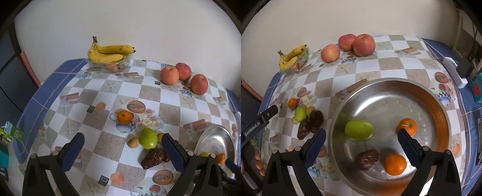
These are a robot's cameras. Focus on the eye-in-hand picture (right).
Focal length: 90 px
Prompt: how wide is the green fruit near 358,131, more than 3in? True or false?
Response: False

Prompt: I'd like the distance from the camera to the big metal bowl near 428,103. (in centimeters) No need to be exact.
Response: Approximately 16cm.

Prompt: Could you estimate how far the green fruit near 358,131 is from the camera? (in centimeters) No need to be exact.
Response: 15cm, roughly.

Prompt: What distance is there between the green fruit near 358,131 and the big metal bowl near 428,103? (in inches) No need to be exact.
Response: It's about 6in.

